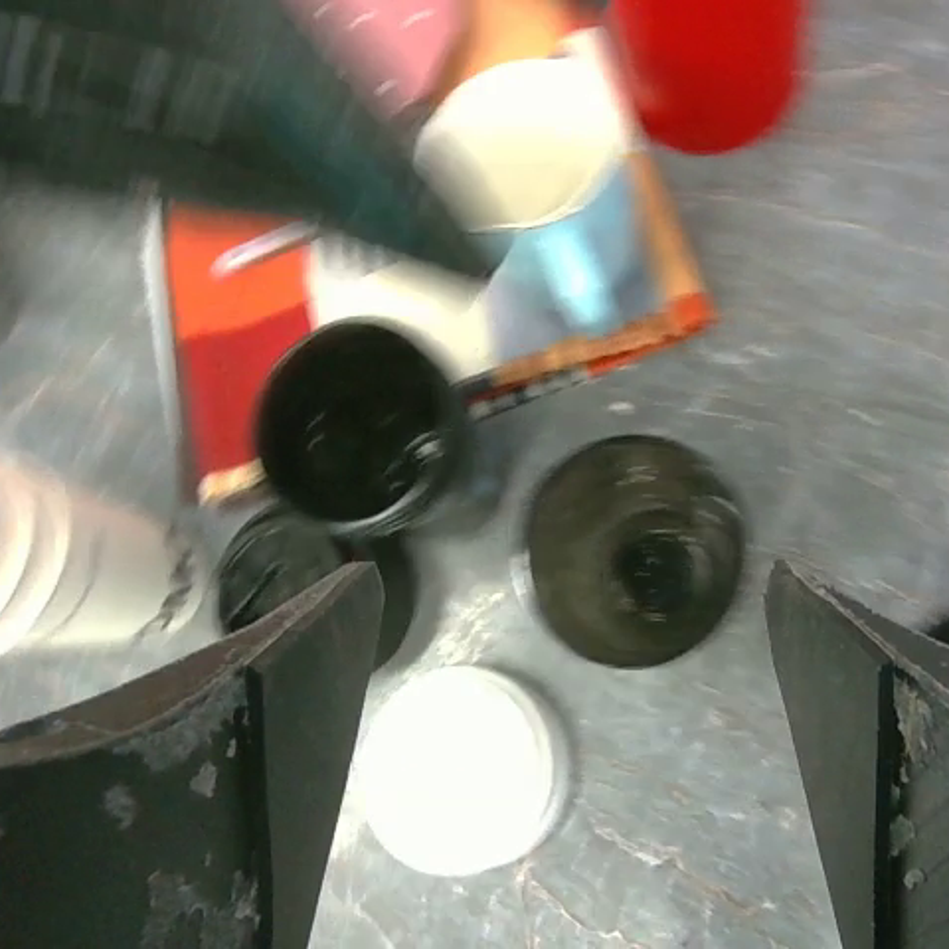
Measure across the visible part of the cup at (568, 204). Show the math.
Physical span ~ 11.3 cm
Edge pixels: (478, 75), (621, 279)
Apparent span = sqrt((621 - 478)**2 + (279 - 75)**2) = 249 px
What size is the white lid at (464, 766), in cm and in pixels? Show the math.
Physical span ~ 9.2 cm
Edge pixels: (464, 667), (464, 874)
Apparent span = 874 - 667 = 207 px
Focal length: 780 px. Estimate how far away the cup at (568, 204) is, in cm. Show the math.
Distance from the camera = focal length * physical span / apparent span = 780 * 11.3 / 249 = 35.4 cm
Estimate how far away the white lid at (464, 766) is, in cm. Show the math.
Distance from the camera = focal length * physical span / apparent span = 780 * 9.2 / 207 = 34.7 cm
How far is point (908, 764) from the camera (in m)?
0.086
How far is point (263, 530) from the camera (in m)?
0.366
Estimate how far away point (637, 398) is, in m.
0.406
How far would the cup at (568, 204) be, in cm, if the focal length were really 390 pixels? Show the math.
Distance from the camera = focal length * physical span / apparent span = 390 * 11.3 / 249 = 17.7 cm
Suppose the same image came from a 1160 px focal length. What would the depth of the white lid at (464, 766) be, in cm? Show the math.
Distance from the camera = focal length * physical span / apparent span = 1160 * 9.2 / 207 = 51.6 cm
